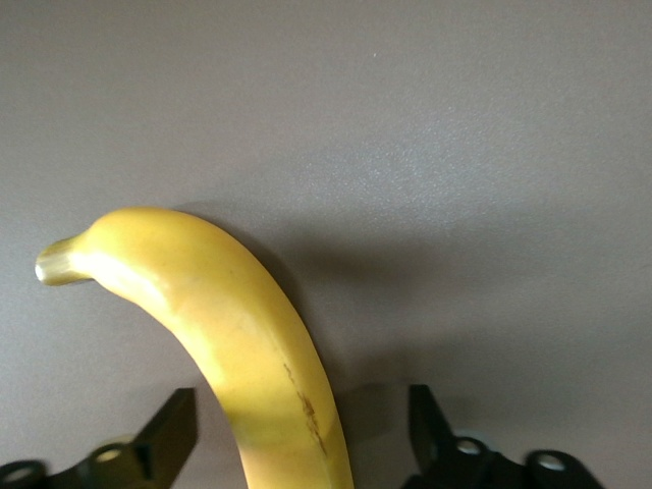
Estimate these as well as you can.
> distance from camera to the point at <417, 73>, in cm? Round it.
15 cm.
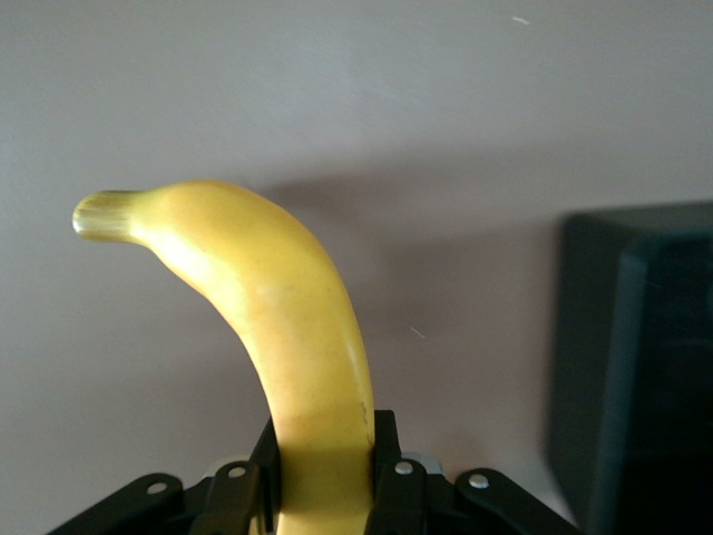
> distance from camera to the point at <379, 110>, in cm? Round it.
28 cm.
